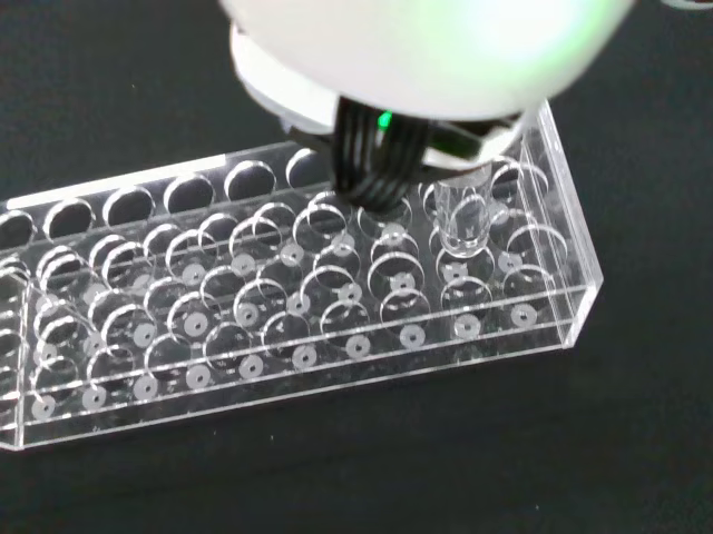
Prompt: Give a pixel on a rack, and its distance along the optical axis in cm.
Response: (300, 300), 30.2 centimeters

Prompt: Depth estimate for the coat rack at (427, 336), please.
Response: Not found

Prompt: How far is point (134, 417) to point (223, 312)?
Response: 6.0 centimeters

